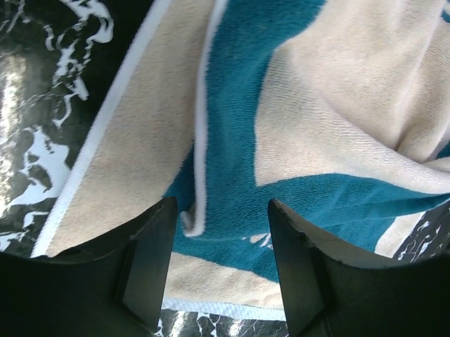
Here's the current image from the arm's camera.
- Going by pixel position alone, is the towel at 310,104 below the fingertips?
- No.
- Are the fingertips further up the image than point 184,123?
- No.
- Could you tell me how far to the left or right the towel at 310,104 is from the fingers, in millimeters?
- Something like 54 millimeters right.
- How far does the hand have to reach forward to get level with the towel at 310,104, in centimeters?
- 6.0 centimeters or so.
